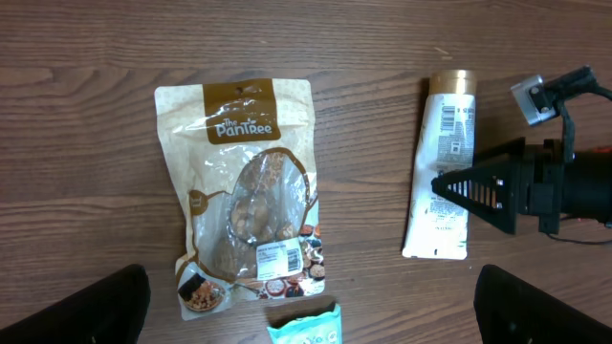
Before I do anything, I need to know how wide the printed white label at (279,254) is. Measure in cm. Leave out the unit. 4.6
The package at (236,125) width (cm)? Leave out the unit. 13.3
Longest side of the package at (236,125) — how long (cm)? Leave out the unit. 21.7
